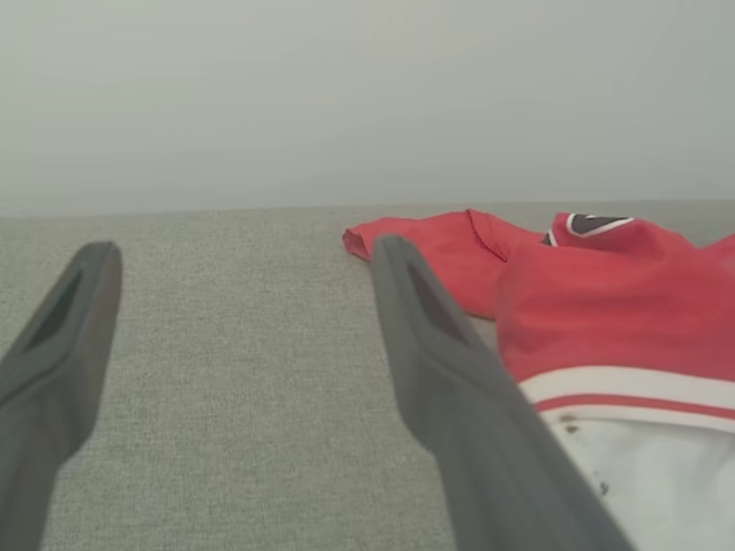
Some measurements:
Comparing how far the point at (x=325, y=137) and the point at (x=445, y=343) are from the camera, the nearer is the point at (x=445, y=343).
The z-distance from the camera to the point at (x=32, y=430) is 0.070 m.
The z-distance from the camera to the point at (x=705, y=424) is 0.239 m.
The point at (x=422, y=377) is at a depth of 0.084 m.
The camera sees the point at (x=417, y=119) at a depth of 0.632 m.
The point at (x=641, y=374) lies at roughly 0.241 m from the camera.
